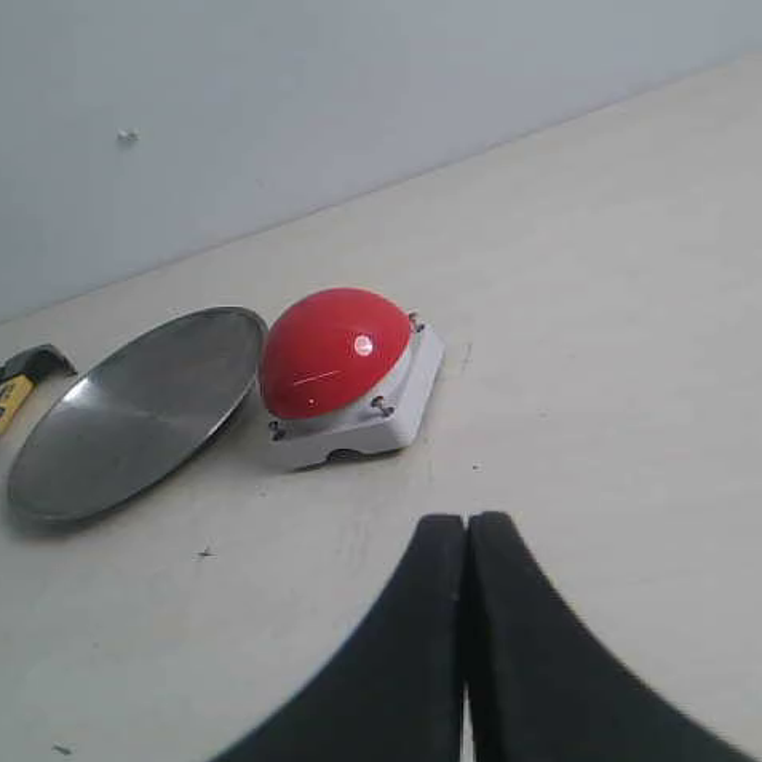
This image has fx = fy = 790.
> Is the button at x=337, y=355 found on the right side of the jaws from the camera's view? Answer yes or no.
no
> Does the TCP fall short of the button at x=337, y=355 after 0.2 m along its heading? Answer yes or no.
yes
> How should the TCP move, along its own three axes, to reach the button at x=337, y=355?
left by 0.060 m, down by 0.069 m, forward by 0.281 m
